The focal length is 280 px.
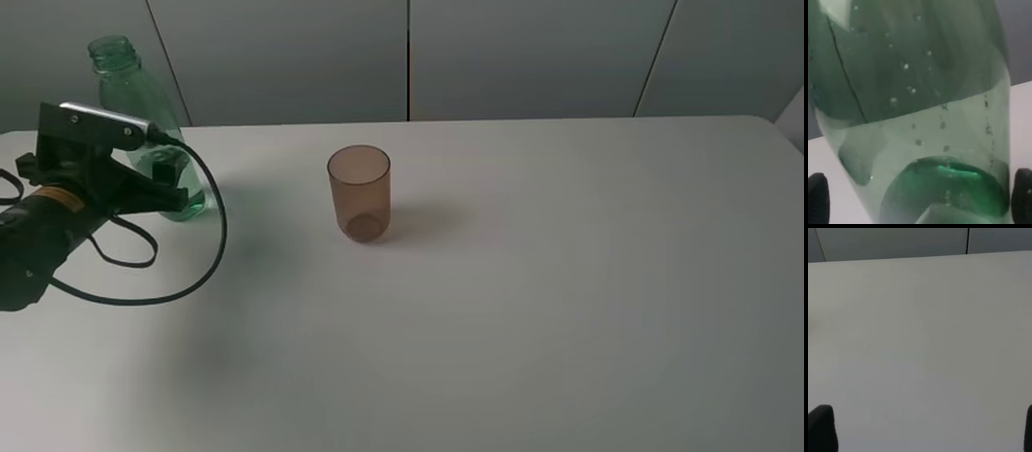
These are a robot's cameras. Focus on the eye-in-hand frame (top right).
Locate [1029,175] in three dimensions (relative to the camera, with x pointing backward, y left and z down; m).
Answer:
(-0.113, -0.042, 0.025)

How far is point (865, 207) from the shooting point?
234 millimetres

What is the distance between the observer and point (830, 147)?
298 mm

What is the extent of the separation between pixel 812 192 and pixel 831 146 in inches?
8.15

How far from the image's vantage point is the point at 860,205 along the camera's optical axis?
229 millimetres

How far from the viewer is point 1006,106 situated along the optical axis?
306mm

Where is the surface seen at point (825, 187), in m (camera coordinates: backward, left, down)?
(-0.116, 0.039, 0.031)

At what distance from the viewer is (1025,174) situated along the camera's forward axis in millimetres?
113

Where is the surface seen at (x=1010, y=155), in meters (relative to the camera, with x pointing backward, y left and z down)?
(-0.245, -0.077, 0.037)

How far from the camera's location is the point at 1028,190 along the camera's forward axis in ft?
0.354

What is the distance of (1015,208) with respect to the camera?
12.0 centimetres

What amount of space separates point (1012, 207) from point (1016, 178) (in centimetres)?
1.5

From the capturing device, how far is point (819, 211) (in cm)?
10.9

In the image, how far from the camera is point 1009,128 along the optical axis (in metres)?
0.274
